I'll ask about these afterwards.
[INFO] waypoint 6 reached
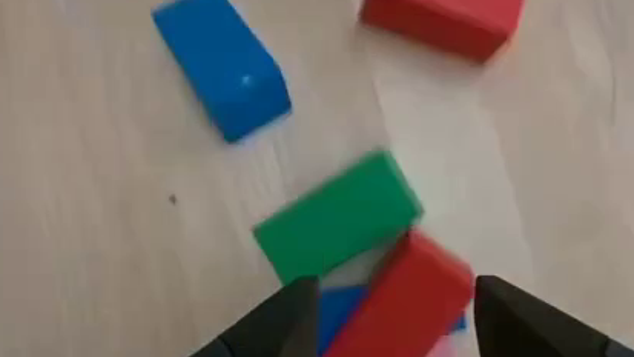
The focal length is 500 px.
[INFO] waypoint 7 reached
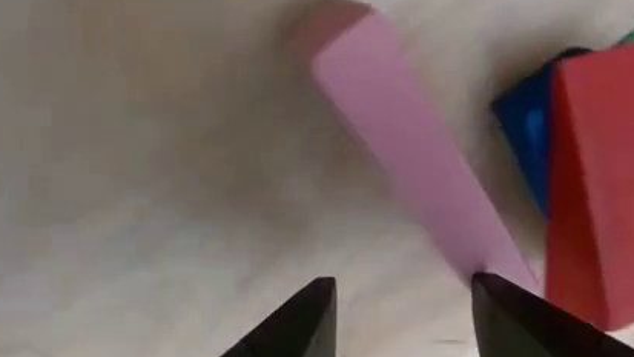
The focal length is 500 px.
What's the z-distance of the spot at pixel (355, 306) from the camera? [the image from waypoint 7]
5.1 in, roughly.
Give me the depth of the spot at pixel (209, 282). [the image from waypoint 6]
Looks like 7.6 in.
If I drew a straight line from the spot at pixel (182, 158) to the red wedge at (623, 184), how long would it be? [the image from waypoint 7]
My estimate is 3.6 in.
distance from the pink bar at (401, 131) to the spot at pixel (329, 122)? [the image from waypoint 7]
~0.7 in
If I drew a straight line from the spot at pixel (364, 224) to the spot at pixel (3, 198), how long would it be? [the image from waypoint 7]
About 3.0 in.
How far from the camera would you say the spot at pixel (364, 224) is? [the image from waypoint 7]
The depth is 4.8 in.
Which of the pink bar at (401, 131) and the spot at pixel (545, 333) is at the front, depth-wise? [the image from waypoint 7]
Going with the spot at pixel (545, 333).
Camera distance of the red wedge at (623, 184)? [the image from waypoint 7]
3.9 in, roughly.
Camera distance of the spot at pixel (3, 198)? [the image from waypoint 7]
Estimated at 3.9 in.
